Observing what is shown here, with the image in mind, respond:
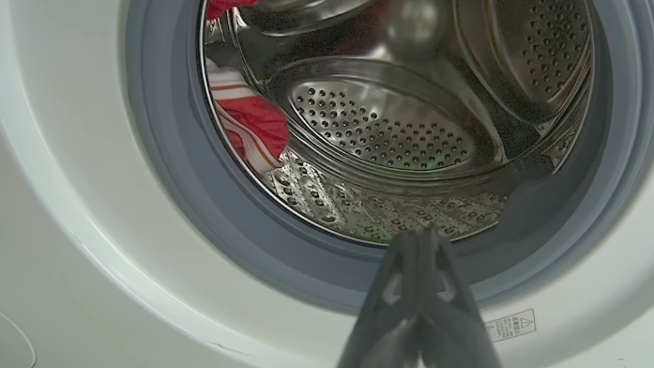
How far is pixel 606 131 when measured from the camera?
28.0 centimetres

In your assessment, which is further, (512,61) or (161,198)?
(512,61)

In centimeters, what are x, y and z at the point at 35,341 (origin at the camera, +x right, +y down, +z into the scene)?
(-26.4, 14.5, 47.3)

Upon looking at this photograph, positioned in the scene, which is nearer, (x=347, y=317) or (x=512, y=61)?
(x=347, y=317)

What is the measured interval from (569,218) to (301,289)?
222 millimetres

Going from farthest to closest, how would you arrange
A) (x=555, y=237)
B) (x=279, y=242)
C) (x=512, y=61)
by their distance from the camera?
(x=512, y=61), (x=279, y=242), (x=555, y=237)

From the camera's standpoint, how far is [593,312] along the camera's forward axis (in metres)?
0.340

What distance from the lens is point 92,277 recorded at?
41.0 centimetres

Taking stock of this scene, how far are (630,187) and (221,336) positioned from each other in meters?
0.355

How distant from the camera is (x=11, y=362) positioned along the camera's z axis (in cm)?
49.9

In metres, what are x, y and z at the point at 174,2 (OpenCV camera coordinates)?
(-0.088, -0.108, 0.308)

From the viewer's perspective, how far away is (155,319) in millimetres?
420

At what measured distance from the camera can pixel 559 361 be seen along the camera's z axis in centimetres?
35.5

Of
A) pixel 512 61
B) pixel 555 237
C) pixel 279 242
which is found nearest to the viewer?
pixel 555 237

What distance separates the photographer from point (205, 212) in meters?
0.377

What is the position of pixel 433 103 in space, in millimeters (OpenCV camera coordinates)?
(159, -121, 693)

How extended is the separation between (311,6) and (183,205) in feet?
1.295

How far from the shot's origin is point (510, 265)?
1.129 feet

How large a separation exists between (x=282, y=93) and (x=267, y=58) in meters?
0.053

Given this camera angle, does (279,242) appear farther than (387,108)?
No

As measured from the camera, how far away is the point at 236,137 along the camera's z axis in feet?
1.630

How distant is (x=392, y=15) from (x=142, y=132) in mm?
406

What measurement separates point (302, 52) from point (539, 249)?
481 millimetres
